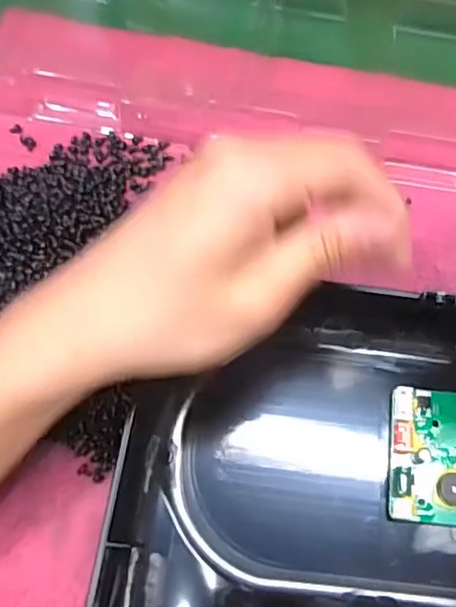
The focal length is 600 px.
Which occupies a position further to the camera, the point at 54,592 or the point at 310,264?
the point at 54,592

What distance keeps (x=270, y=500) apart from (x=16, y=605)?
0.374ft

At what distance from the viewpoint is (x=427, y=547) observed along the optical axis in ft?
0.864

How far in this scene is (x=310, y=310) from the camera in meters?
0.299

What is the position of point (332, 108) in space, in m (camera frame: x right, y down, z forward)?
(0.064, -0.119, 0.355)

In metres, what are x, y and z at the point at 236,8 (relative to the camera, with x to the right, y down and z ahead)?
(0.006, -0.195, 0.388)

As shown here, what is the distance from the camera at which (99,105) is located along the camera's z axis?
1.148 feet

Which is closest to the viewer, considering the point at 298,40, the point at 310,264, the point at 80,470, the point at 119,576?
the point at 310,264

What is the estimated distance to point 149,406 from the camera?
0.896 ft

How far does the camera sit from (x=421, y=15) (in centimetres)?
37.5

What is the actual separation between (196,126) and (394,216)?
7.28 inches

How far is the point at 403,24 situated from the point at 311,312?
0.726 feet

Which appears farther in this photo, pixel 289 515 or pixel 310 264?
pixel 289 515

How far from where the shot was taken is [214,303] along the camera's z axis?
0.632 ft

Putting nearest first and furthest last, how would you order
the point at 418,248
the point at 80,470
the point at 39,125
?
the point at 80,470, the point at 418,248, the point at 39,125

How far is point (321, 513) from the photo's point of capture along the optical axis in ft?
0.888

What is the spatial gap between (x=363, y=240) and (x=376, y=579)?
156 mm

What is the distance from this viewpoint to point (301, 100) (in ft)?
1.172

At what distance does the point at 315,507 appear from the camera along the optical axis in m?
0.272

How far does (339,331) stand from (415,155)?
4.53 inches

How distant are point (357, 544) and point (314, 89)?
10.14 inches

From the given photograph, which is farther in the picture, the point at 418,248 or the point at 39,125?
the point at 39,125

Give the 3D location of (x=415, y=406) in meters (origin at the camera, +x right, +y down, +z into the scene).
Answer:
(0.090, 0.049, 0.278)
